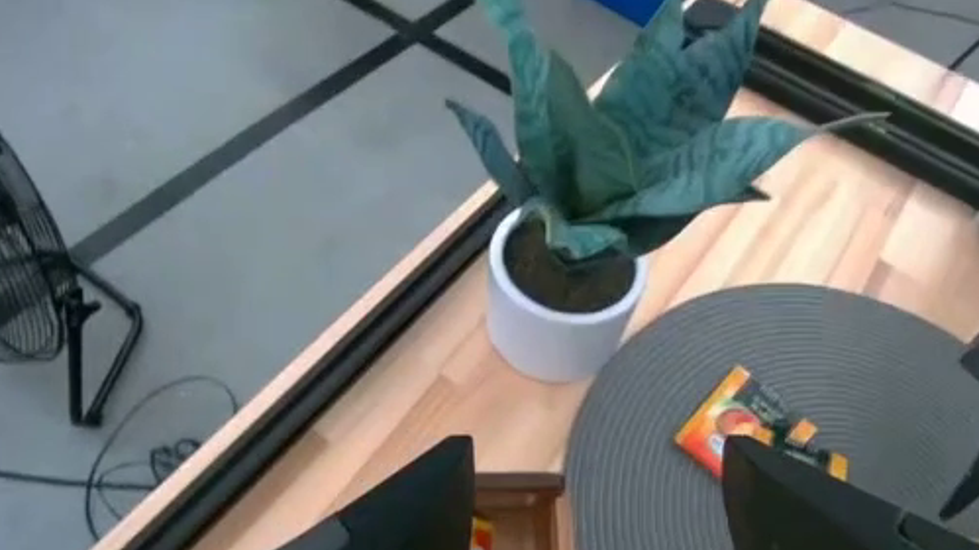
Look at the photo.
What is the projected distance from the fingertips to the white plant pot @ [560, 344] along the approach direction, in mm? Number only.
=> 263
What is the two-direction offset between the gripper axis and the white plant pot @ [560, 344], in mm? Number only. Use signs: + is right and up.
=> -2, -67
